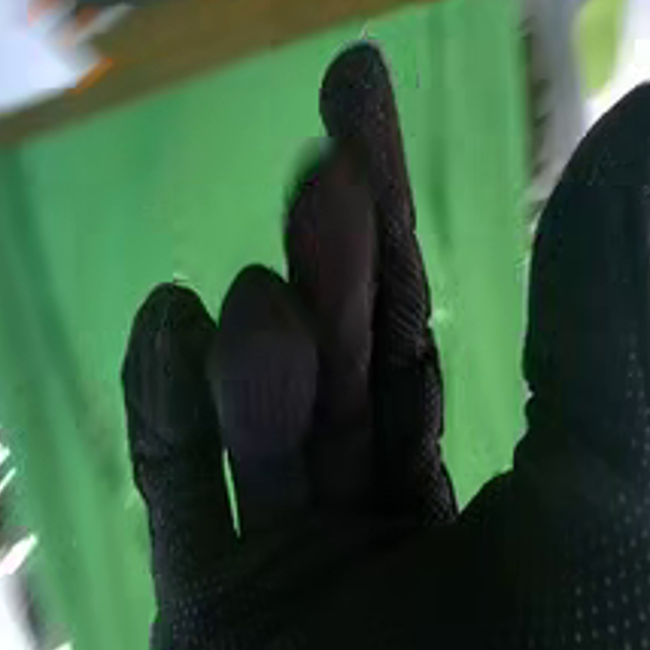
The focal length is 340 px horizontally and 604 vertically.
Does the spot at (x=168, y=198) lie farther from the camera than the spot at (x=548, y=44)?
A: No
B: Yes
=> A
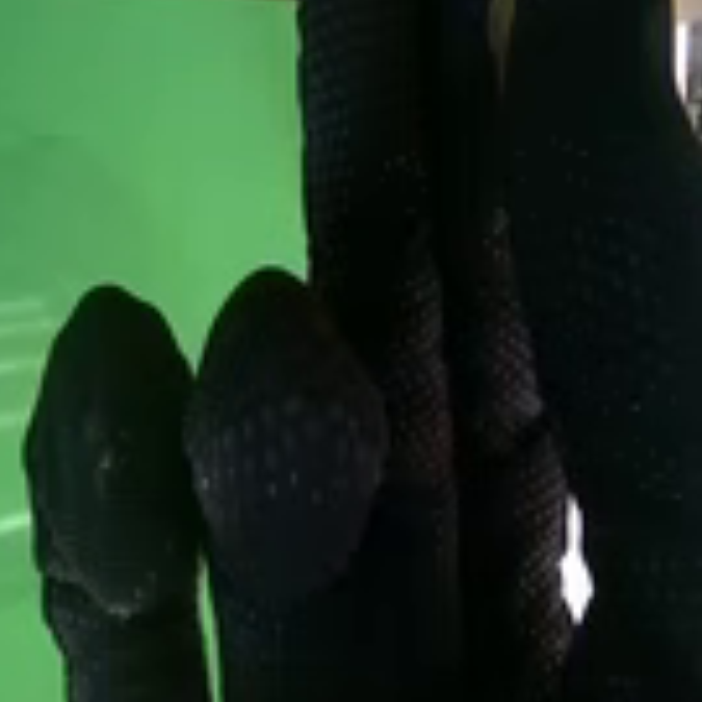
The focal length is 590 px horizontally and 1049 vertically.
Does the spot at (x=18, y=189) lie farther from the camera than the spot at (x=210, y=247)?
A: Yes
B: No
=> B
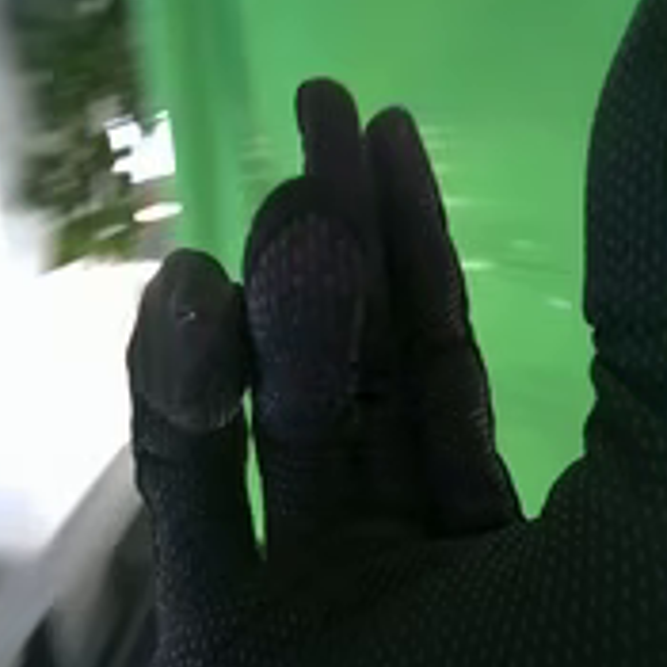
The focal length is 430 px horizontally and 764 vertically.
Does the spot at (x=569, y=81) lie farther from the camera than the spot at (x=5, y=341)?
A: No
B: Yes
=> A
